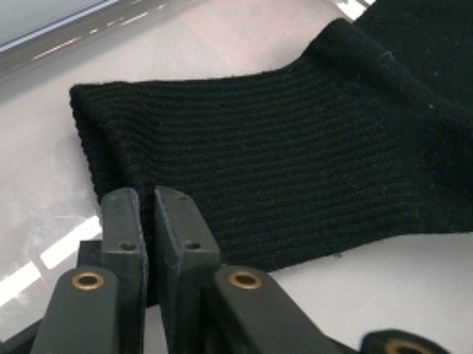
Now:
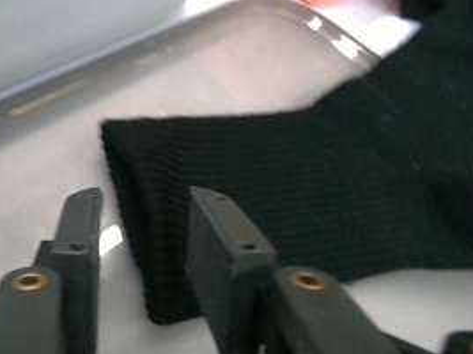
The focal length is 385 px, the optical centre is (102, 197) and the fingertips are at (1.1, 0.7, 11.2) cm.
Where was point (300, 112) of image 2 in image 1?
[286, 69]
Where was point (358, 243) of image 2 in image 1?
[349, 209]
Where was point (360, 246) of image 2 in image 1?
[351, 213]
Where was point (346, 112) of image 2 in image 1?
[337, 61]
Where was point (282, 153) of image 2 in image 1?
[266, 117]
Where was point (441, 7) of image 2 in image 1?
out of view
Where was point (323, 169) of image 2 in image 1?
[312, 130]
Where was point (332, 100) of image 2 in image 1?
[320, 48]
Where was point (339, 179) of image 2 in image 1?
[331, 139]
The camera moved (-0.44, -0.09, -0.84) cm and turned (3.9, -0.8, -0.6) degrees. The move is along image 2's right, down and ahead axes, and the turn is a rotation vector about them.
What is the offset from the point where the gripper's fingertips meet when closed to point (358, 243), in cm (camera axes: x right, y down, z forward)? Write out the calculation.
In image 1: (349, 209)
Lens distortion: small
Corrected for the turn = (349, 209) rotated by (-3.9, 0.8, 0.6) degrees = (358, 238)
Shift in y = 238 - 243 = -5 px, too small to triangulate
Depth by eye ~ 12.2 cm
Right of the camera = (x - centre x) * depth / focal length = (358 - 102) * 12.2 / 385 = 8.1 cm
Down from the camera = (y - centre y) * depth / focal length = (243 - 197) * 12.2 / 385 = 1.5 cm
Offset = (right, down, depth) - fingertips = (8.1, 1.5, 12.2) - (1.1, 0.7, 11.2) = (7.0, 0.8, 1.0) cm
If I closed now, would that point be between the fingertips? no
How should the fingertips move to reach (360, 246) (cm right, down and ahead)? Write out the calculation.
In image 1: (351, 213)
Lens distortion: small
Corrected for the turn = (351, 213) rotated by (-3.9, 0.8, 0.6) degrees = (360, 242)
Shift in y = 242 - 246 = -4 px, too small to triangulate
Depth by eye ~ 12.2 cm
Right of the camera = (x - centre x) * depth / focal length = (360 - 102) * 12.2 / 385 = 8.2 cm
Down from the camera = (y - centre y) * depth / focal length = (246 - 197) * 12.2 / 385 = 1.6 cm
Offset = (right, down, depth) - fingertips = (8.2, 1.6, 12.2) - (1.1, 0.7, 11.2) = (7.1, 0.9, 1.0) cm
If I closed now, would that point be between the fingertips? no
